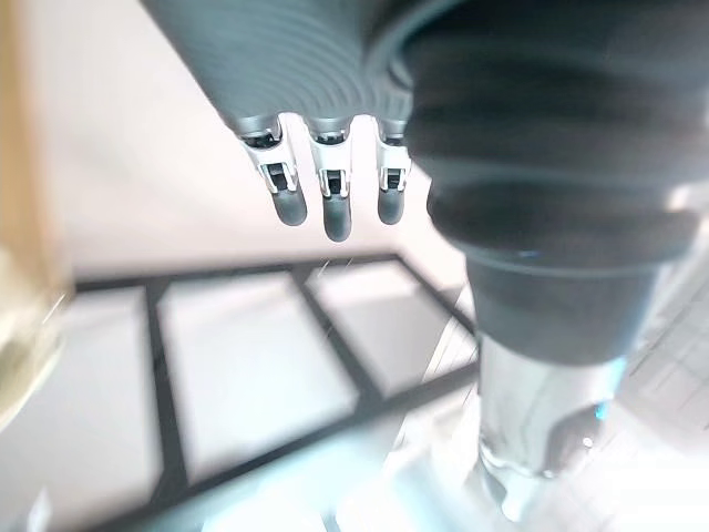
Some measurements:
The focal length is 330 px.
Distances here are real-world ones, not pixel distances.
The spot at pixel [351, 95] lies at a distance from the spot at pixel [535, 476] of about ten centimetres.
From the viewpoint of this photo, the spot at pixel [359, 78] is six centimetres away.
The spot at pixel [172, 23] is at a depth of five centimetres.
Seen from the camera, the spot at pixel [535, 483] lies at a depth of nine centimetres.
